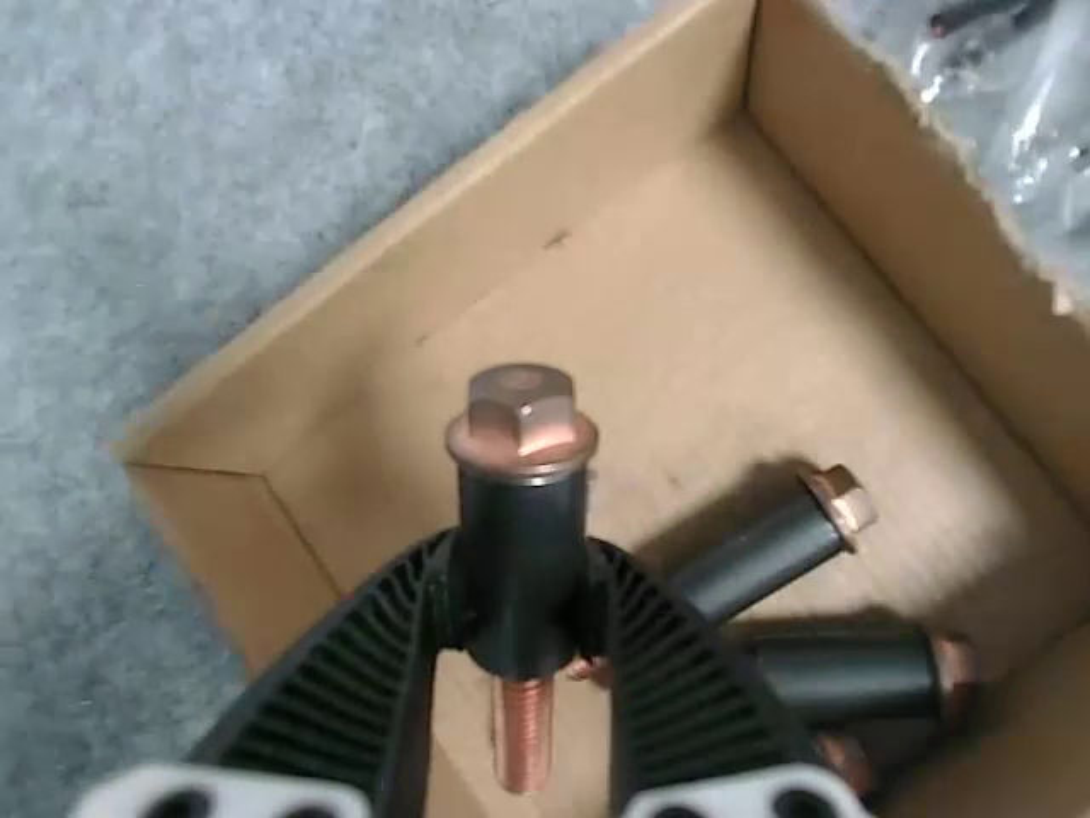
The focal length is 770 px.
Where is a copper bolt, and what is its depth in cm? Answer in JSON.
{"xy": [520, 706], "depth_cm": 12.9}
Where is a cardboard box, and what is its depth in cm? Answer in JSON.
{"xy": [724, 229], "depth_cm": 19.1}
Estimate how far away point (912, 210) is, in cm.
15.7
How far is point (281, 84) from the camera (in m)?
0.215
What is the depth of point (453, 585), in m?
0.116
